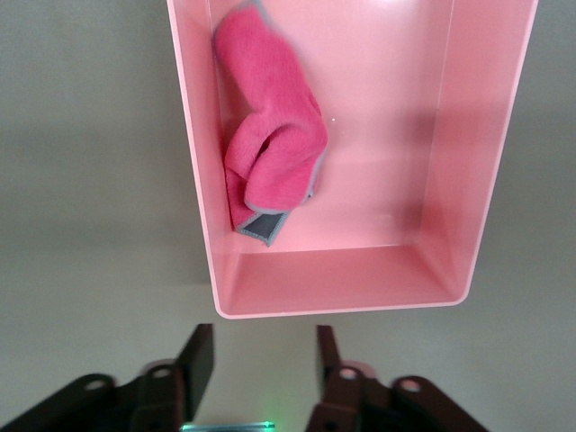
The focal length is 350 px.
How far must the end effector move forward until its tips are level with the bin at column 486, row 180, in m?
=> 0.137
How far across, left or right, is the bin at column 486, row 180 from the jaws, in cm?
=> right by 17.8
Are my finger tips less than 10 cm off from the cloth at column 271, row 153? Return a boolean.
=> false
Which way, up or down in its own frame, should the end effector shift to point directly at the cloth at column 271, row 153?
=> up
